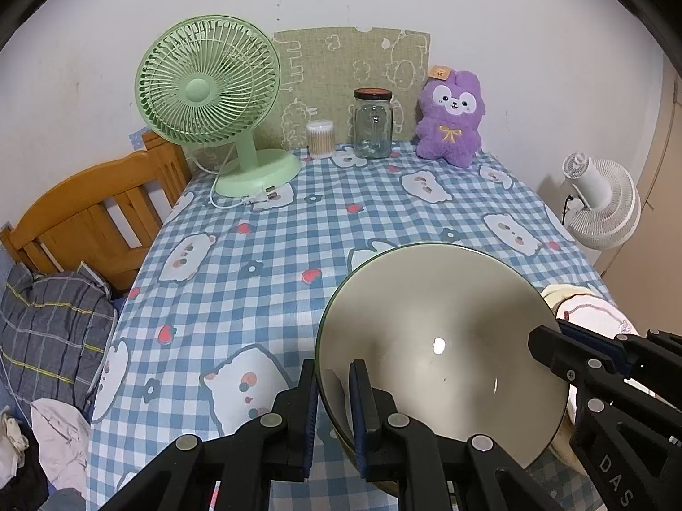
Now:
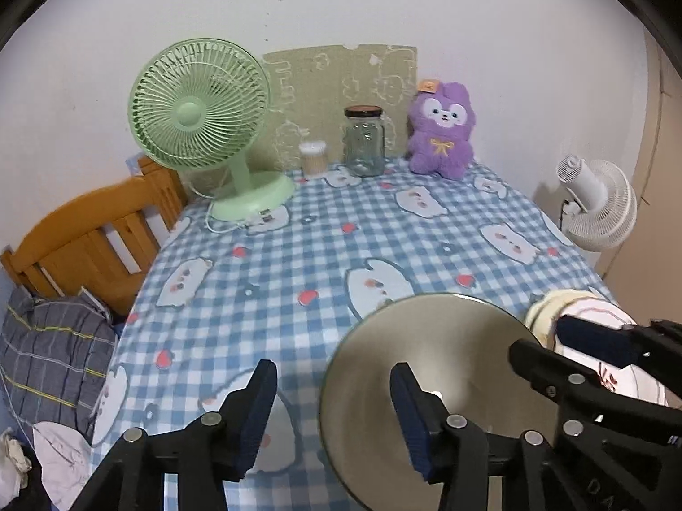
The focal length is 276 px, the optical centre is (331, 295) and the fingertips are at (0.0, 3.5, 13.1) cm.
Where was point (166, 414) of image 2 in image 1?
[167, 389]
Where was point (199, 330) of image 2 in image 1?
[202, 305]
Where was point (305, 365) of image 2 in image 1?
[307, 342]
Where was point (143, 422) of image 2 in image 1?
[144, 398]
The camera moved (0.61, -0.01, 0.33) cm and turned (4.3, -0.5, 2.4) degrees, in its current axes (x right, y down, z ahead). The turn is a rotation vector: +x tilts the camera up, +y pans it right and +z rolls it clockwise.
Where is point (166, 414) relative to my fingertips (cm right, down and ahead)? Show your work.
Match in image 1: (167, 389)
Lens distortion: too large to triangulate
Estimated depth ≈ 21.9 cm
Right of the camera ≈ -16.3 cm
Down from the camera ≈ 11.7 cm
From the fingertips = (right, down, depth) - fingertips = (-16.3, 11.7, 21.9) - (0.0, 3.5, 13.1) = (-16.3, 8.2, 8.8) cm
Between the fingers? no
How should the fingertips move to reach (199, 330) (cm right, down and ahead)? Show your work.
Match in image 1: (202, 305)
Lens distortion: small
Without the rotation = (202, 305) rotated by (-4.3, 0.5, -2.4) degrees = (205, 331)
Disparity in x = 205 - 199 = 6 px, too small to triangulate
Estimated depth ≈ 28.8 cm
Right of the camera ≈ -15.0 cm
Down from the camera ≈ 4.0 cm
From the fingertips = (right, down, depth) - fingertips = (-15.0, 4.0, 28.8) - (0.0, 3.5, 13.1) = (-15.0, 0.5, 15.7) cm
Between the fingers? no
